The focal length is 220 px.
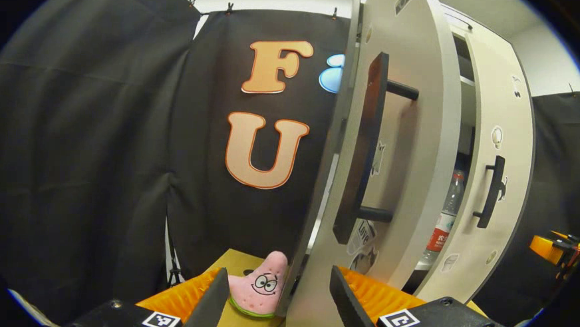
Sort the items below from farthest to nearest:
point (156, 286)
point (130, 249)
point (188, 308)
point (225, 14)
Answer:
1. point (225, 14)
2. point (156, 286)
3. point (130, 249)
4. point (188, 308)

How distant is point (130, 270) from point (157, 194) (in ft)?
1.232

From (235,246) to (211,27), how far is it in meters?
1.134

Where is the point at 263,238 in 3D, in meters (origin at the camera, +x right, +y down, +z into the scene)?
(-0.103, 0.328, 0.774)

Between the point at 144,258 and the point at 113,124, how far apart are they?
569 mm

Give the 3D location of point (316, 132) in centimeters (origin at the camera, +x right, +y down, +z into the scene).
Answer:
(9.2, -12.1, 73.2)

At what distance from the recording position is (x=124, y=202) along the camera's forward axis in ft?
1.732

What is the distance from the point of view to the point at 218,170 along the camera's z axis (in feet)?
2.548

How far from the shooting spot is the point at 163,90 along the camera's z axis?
633 millimetres

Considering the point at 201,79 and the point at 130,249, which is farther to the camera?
the point at 201,79

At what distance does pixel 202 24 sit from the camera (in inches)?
30.67

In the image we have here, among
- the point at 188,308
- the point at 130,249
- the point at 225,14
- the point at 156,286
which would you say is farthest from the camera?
the point at 225,14

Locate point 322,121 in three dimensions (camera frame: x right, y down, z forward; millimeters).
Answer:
(114, -167, 729)

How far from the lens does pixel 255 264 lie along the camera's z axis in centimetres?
70.3

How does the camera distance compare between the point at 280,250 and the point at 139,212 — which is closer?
the point at 139,212

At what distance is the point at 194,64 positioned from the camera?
0.728 m

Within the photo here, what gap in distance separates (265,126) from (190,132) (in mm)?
291

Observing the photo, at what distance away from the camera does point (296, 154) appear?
74.1 centimetres

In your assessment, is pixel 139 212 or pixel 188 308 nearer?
pixel 188 308

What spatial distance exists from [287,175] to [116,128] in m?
0.603

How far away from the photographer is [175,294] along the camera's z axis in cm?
8.3

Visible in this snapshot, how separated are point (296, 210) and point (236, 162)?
0.296 metres

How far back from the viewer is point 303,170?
0.741 m
